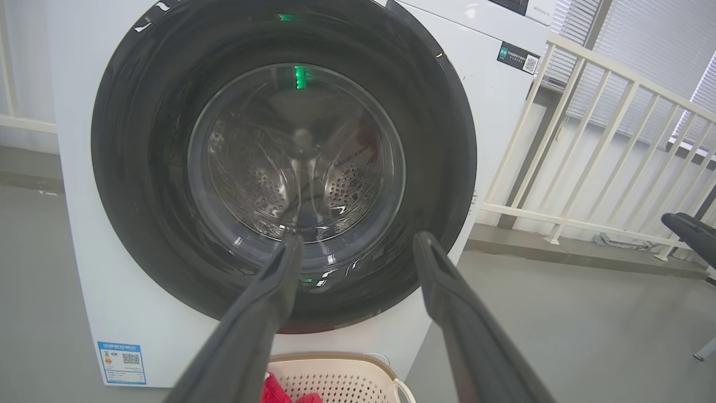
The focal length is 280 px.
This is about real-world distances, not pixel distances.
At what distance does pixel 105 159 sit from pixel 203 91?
140 mm

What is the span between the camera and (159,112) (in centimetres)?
32.8

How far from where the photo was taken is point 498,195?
1.739m

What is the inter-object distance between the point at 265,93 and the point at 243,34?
0.240 feet

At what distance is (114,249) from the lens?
0.391m

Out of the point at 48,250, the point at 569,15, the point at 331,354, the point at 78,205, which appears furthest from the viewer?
the point at 569,15

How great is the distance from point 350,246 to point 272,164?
0.617 feet

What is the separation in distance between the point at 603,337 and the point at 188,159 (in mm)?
1498

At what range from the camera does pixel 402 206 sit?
1.404 feet

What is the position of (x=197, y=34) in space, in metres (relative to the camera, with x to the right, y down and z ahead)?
(-0.170, -0.178, 0.299)

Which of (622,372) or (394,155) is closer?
(394,155)

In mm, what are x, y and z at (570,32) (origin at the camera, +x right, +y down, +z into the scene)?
(1125, -892, 1456)

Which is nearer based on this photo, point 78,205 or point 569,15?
point 78,205

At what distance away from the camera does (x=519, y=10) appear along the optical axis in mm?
381

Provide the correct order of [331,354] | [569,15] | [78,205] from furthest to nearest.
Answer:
[569,15] > [331,354] > [78,205]

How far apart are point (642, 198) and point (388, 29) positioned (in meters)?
2.456

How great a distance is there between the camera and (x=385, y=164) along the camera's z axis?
43.0 centimetres

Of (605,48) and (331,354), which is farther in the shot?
(605,48)

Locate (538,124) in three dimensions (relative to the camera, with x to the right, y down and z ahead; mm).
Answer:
(1055, -449, 1620)

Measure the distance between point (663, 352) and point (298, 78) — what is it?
167.0 cm

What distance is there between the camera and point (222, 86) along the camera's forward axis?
34.5cm

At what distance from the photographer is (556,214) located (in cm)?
178.5

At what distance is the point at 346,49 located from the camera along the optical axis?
1.101 ft
